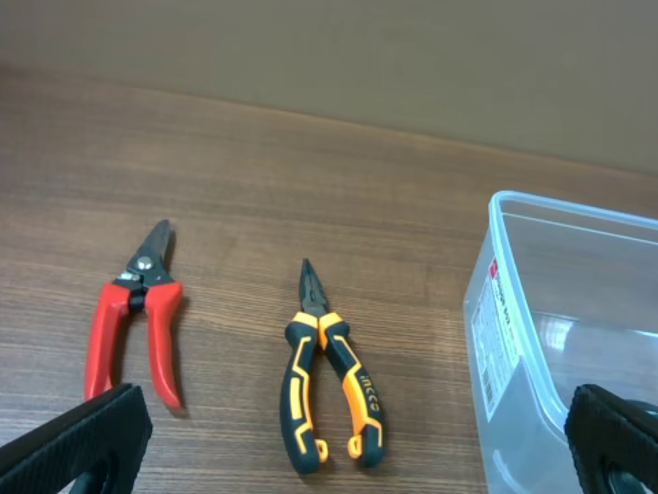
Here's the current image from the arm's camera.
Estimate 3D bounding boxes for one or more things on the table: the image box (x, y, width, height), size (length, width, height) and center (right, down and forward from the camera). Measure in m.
1. yellow and black pliers: [280, 259, 104, 214]; [0.144, 0.055, 0.021]; [-0.007, 0.069, 0.283] m

